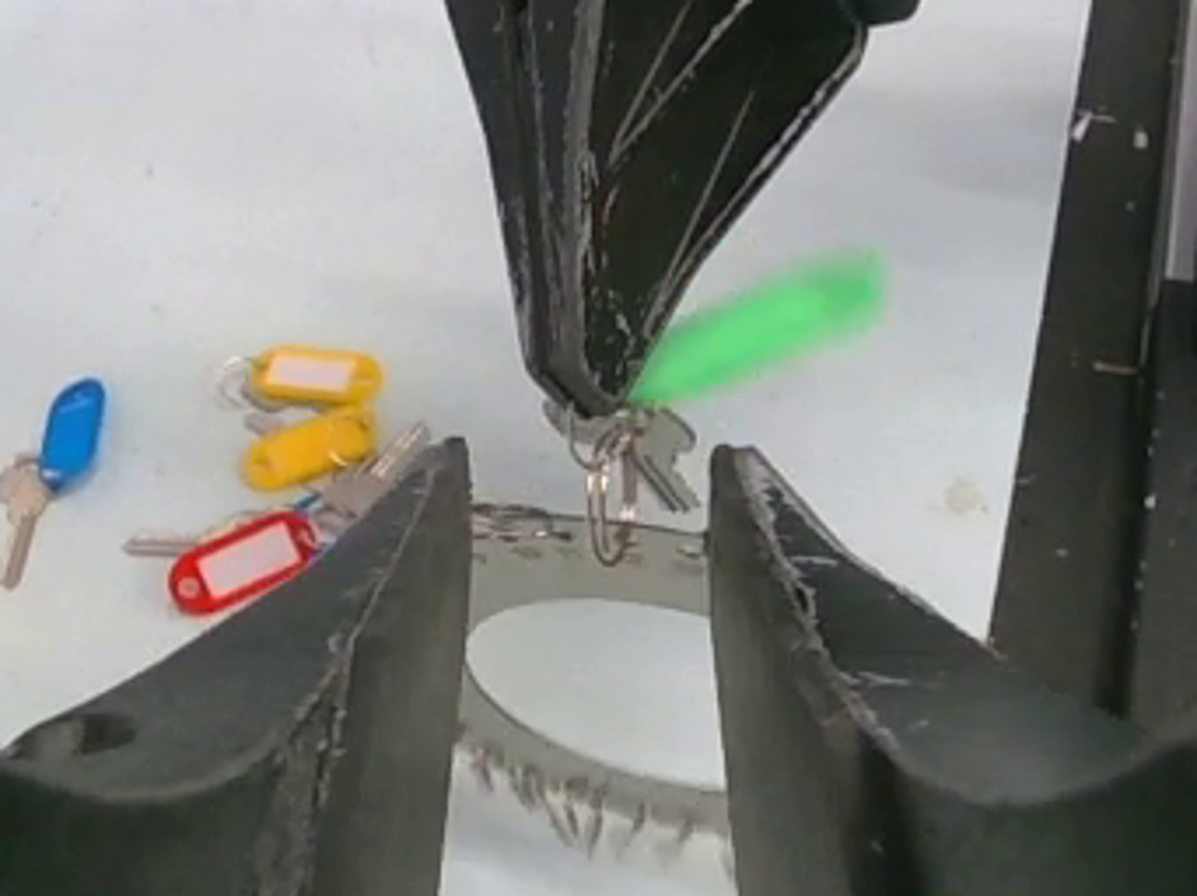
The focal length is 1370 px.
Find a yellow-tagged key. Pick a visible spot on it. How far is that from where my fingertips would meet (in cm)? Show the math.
Where the fingertips would meet: at (583, 474), depth ~ 14.9 cm
Yellow-tagged key: at (295, 456), depth ~ 47.1 cm
Ahead = object depth - fingertip depth = 47.1 - 14.9 = 32.2 cm
Right of the fingertips ~ -10.3 cm
Down from the fingertips ~ 3.2 cm
Total distance = sqrt(ahead**2 + right**2 + down**2) = sqrt(32.2**2 + (-10.3)**2 + 3.2**2) = 34.0 cm
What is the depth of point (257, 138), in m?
0.588
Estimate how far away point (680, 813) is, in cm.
39.2
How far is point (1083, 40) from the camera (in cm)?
60.1
